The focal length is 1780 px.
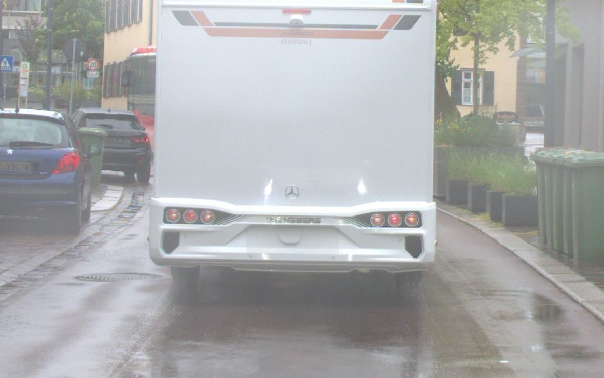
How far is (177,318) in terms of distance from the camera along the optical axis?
13470 mm

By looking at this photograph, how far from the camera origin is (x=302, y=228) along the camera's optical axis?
535 inches

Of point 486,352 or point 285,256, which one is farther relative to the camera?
point 285,256

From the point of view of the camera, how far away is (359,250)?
13.6 meters

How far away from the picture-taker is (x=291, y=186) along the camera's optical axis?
536 inches

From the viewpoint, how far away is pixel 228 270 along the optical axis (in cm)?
1365

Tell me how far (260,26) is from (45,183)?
316 inches

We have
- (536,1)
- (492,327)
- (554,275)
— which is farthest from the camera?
(536,1)

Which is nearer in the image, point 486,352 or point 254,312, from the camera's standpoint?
point 486,352

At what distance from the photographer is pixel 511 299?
14747 millimetres

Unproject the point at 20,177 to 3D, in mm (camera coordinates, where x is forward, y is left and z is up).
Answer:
(21047, 3312, 132)

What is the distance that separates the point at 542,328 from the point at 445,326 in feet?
3.41

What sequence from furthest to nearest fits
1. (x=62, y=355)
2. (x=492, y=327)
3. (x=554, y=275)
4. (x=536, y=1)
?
1. (x=536, y=1)
2. (x=554, y=275)
3. (x=492, y=327)
4. (x=62, y=355)

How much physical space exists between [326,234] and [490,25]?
16.5 metres

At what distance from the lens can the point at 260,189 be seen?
13.7 m

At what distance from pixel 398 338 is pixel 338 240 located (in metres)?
0.86

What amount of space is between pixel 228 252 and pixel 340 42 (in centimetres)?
181

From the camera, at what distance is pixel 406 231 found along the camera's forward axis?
44.3 ft

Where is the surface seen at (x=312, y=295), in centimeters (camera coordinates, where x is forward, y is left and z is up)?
(1358, -8, -80)

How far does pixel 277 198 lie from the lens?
13630mm

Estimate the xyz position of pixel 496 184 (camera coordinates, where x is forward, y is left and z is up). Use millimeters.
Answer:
(26810, -2951, 74)

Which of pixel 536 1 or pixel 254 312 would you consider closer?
pixel 254 312

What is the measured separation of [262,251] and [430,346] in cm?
147
